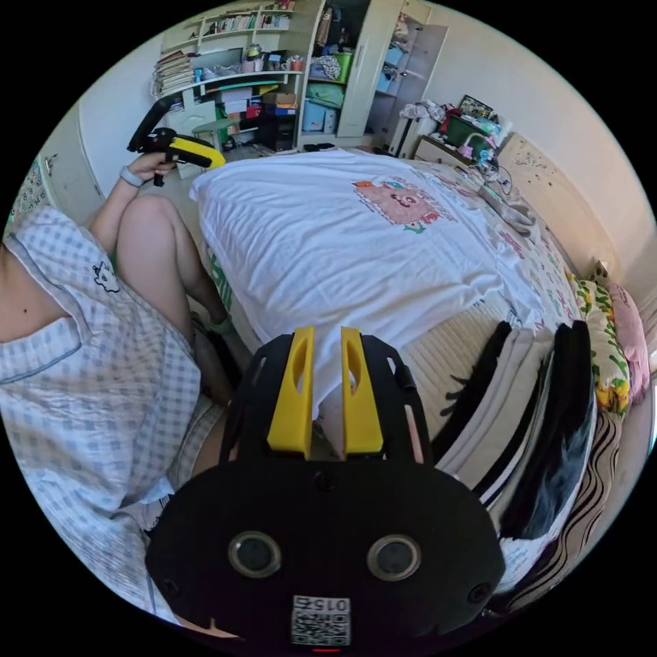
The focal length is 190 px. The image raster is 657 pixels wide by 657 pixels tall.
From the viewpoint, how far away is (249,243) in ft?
0.981

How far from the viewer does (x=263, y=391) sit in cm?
7.5

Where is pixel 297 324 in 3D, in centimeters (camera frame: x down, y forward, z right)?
(-1.0, 25.9, -4.3)

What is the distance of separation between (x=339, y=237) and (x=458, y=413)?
0.340 metres

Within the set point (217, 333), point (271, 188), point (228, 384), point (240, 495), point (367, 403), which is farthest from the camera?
point (217, 333)

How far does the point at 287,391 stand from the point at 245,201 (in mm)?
406

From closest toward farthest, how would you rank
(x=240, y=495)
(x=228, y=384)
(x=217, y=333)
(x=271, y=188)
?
(x=240, y=495) < (x=271, y=188) < (x=228, y=384) < (x=217, y=333)

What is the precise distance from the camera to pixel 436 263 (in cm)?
33.4

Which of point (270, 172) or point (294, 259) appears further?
point (270, 172)

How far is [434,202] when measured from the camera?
0.439 metres

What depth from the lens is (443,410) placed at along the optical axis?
0.228m

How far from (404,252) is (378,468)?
0.362 m

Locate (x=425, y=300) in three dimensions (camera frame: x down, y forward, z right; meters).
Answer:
(-0.050, 0.291, 0.159)

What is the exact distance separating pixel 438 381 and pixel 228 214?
476mm

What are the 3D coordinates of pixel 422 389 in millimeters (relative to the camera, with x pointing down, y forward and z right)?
(80, 240, 130)

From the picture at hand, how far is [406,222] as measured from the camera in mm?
372

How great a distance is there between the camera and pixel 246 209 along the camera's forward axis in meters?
0.313

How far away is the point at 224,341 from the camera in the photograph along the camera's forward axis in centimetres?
71.6

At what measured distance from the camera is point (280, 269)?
28.3 centimetres

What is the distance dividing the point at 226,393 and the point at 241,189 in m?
0.570

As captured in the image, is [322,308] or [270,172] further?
[270,172]

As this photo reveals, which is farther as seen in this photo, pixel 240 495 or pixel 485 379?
pixel 485 379

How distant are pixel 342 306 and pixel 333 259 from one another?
87mm
